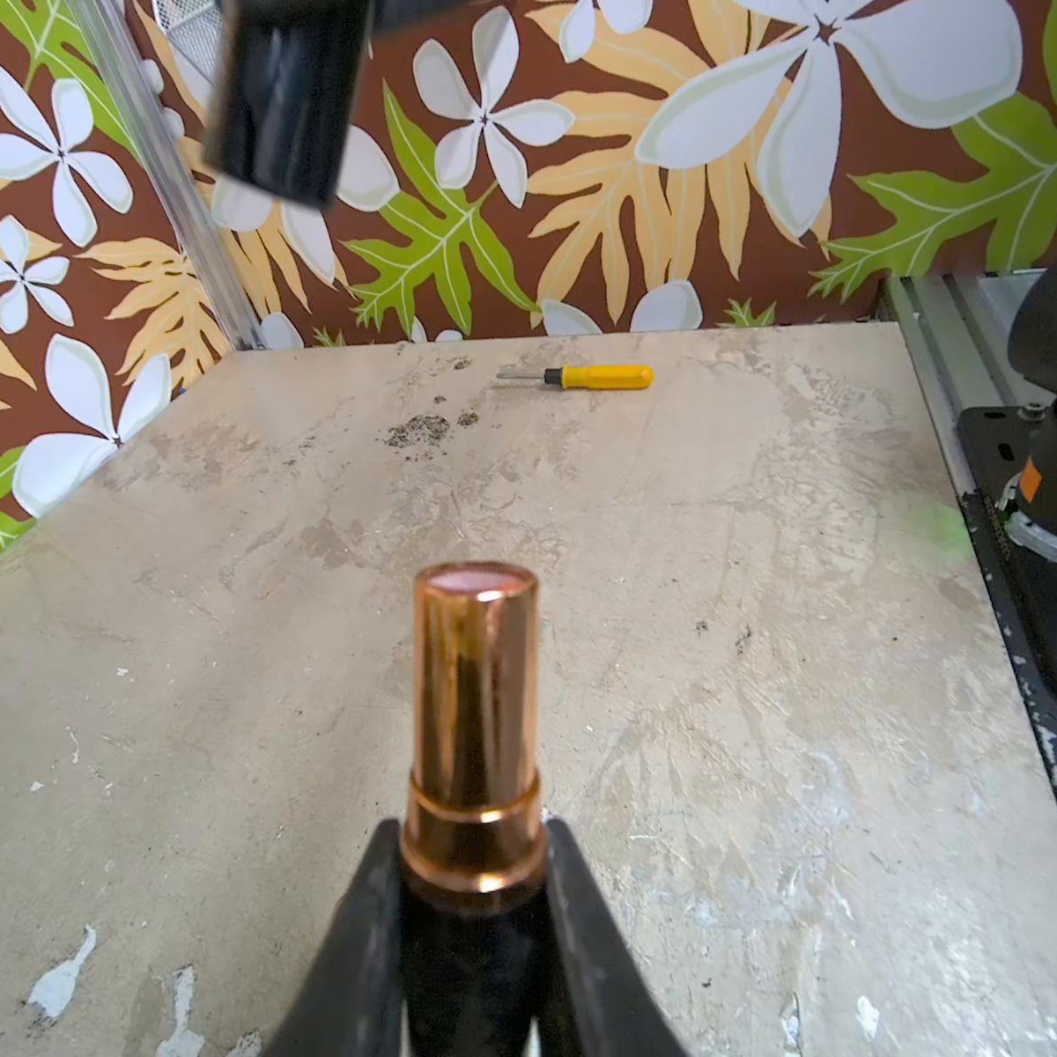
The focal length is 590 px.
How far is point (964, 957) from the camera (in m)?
0.202
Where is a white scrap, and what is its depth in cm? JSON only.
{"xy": [51, 996], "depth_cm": 25.2}
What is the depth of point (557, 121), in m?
0.533
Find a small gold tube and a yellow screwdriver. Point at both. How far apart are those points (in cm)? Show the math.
Small gold tube: at (474, 838), depth ≈ 7.1 cm
Yellow screwdriver: at (632, 376), depth ≈ 48.6 cm
Offset in the image plane ≈ 19.4 cm
Depth offset = 48.6 - 7.1 = 41.5 cm
Straight-line distance = √(offset in the image plane² + depth offset²) = √(19.4² + 41.5²) = 45.8 cm
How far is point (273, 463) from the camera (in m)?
0.529
